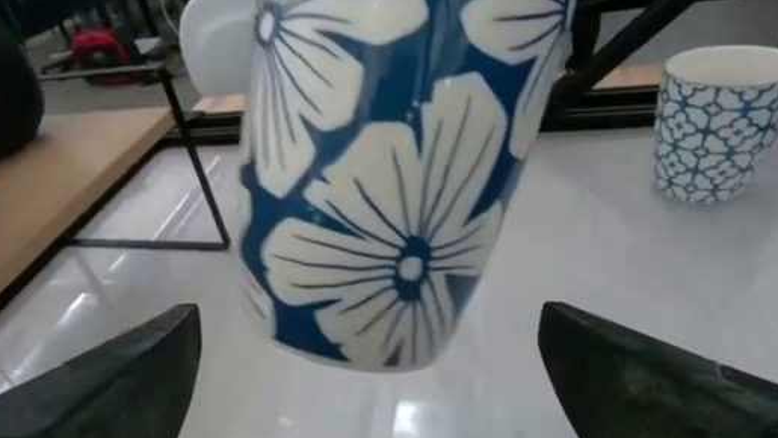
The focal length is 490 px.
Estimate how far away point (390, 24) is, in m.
0.087
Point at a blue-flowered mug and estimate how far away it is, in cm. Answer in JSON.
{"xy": [731, 85], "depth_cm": 33.8}
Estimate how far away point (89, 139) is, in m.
0.374
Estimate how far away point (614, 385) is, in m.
0.083
